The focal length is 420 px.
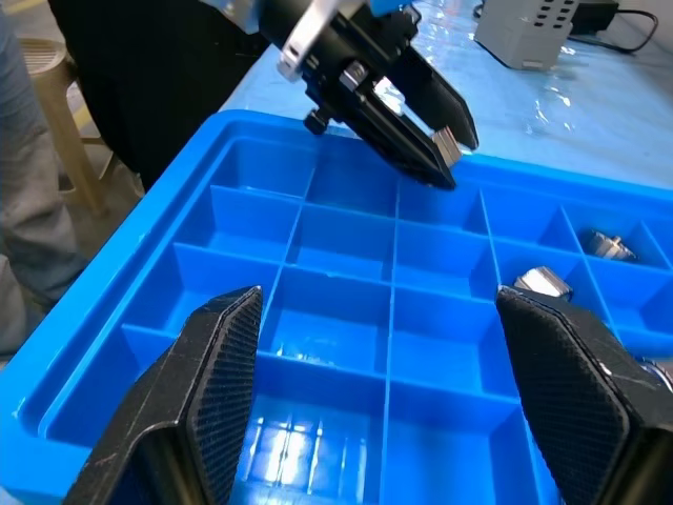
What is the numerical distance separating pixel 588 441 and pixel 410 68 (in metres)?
0.218

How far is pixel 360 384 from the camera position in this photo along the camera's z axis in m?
0.162

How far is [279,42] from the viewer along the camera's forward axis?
0.213 m

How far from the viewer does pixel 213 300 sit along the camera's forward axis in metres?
0.090

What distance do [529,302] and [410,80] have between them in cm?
18.7

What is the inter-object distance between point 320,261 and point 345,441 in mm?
98

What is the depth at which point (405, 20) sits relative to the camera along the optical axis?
204 millimetres

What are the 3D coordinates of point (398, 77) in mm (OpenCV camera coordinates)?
(38, -106, 238)

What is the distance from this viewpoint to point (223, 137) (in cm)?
23.8

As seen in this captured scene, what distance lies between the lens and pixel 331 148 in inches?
9.67

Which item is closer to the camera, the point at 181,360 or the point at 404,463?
the point at 181,360

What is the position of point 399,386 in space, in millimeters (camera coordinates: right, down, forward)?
(25, 49, 158)

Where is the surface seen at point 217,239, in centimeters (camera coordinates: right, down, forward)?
(-6.5, -1.0, 23.2)

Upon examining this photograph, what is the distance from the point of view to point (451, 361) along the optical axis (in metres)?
0.201

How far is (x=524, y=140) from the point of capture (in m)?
0.391

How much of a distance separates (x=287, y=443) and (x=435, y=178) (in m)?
0.147

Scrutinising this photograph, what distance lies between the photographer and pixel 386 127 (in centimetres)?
20.3

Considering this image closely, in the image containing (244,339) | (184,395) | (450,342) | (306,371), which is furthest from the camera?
(450,342)

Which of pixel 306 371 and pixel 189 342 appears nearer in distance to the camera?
pixel 189 342

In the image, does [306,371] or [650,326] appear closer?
[306,371]

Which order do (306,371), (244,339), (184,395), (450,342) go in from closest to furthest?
(184,395), (244,339), (306,371), (450,342)

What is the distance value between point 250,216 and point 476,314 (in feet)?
0.418

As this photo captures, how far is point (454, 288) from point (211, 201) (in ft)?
0.469
